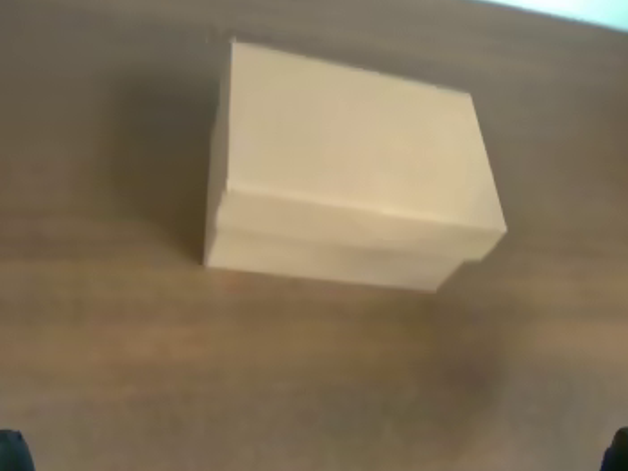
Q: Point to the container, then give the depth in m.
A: (349, 171), 0.382 m
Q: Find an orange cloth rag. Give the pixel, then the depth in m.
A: I can't see the orange cloth rag here.
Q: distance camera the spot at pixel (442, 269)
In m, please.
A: That's 0.444 m.
